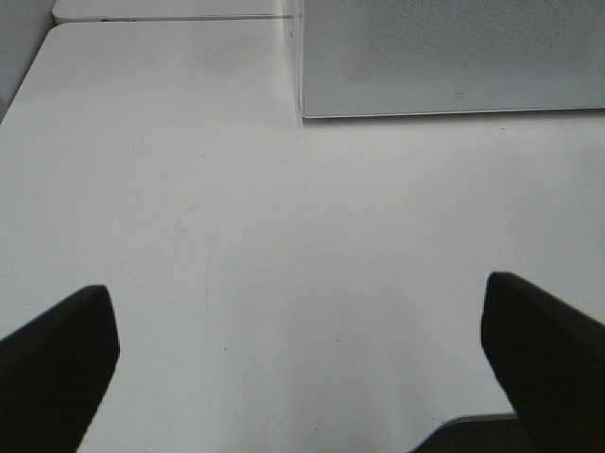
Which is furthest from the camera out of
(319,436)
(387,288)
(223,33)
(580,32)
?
(223,33)

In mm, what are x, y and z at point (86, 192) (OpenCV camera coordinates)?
(-221, -14, 484)

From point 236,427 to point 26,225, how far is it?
0.286 metres

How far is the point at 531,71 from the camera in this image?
0.513 metres

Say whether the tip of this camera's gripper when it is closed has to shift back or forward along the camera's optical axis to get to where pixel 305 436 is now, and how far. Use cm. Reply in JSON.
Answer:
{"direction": "forward", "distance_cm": 21.7}

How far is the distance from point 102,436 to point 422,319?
0.261 meters

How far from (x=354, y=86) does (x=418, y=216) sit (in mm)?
161

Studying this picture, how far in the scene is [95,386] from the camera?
0.361 feet

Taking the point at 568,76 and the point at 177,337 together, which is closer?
the point at 177,337

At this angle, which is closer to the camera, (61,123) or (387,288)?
(387,288)

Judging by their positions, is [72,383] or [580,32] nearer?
[72,383]

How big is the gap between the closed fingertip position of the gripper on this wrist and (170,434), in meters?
0.271

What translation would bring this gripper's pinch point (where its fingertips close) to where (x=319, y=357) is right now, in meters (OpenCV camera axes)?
(0.015, 0.090, 0.254)

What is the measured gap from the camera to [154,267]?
0.427 m

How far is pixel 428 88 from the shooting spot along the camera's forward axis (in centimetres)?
52.2

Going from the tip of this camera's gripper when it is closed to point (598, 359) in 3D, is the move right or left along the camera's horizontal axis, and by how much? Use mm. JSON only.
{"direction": "right", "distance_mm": 51}

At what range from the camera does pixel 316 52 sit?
0.474 metres

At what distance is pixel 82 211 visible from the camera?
46.8cm

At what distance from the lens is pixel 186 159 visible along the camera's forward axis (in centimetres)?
51.6

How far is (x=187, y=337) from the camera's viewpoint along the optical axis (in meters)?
0.385

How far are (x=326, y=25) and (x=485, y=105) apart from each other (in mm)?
218

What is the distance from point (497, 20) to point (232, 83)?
12.43 inches

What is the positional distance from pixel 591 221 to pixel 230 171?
368 millimetres

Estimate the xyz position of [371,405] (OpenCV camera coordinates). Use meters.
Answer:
(0.053, 0.150, 0.352)

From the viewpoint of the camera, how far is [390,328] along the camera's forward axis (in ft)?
1.280

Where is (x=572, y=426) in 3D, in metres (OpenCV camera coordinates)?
(0.051, 0.041, 0.088)

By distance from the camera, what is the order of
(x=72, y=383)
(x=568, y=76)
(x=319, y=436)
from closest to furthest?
(x=72, y=383)
(x=319, y=436)
(x=568, y=76)
